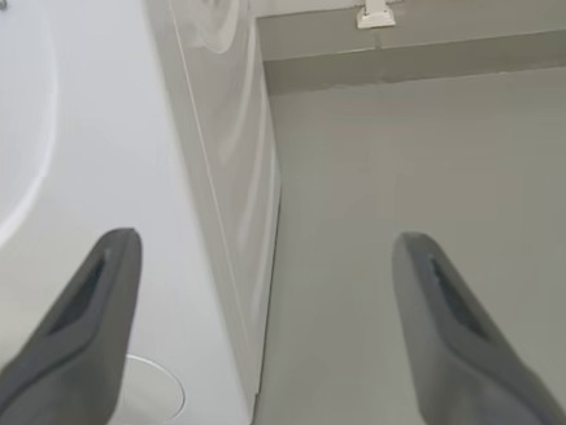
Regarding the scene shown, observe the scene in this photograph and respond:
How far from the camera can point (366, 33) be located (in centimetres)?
107.8

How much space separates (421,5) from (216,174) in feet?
2.63

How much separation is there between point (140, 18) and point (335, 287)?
443 mm

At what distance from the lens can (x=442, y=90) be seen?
3.515 ft

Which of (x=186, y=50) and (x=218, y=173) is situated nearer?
(x=186, y=50)

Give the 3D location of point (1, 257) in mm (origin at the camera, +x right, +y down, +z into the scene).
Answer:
(-213, 35, 474)

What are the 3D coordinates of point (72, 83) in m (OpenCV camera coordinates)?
(-0.131, -0.079, 0.381)

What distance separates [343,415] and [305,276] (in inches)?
7.49

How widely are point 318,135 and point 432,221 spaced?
0.883ft

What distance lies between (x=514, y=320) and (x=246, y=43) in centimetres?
38.9

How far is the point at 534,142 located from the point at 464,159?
10.3 cm

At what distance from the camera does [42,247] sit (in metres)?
0.46

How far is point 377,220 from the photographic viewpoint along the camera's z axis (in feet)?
2.68

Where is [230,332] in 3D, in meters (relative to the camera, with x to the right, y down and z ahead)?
(-0.043, 0.094, 0.514)

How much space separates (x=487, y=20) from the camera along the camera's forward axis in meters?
1.08

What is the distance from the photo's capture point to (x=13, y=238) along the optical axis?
0.46 meters

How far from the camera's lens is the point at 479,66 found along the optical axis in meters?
1.08

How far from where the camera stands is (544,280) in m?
0.70

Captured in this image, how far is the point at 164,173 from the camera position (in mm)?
416
